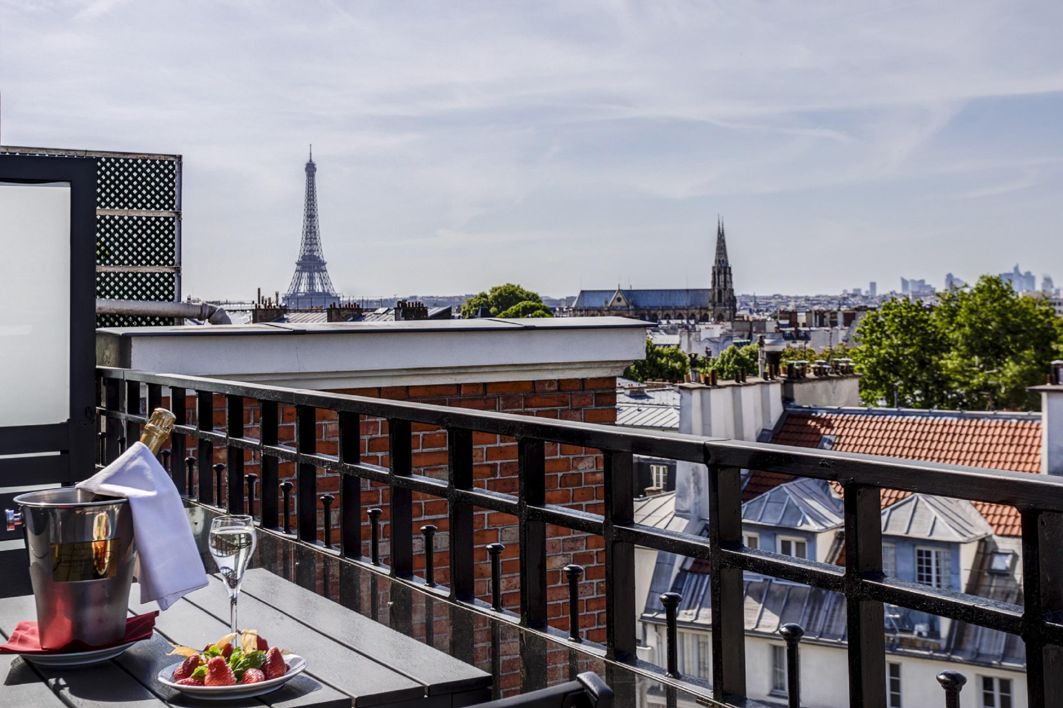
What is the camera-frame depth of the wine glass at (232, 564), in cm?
154.6
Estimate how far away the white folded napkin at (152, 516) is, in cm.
151.9
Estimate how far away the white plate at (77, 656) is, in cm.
145.9
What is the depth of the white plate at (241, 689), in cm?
133.7
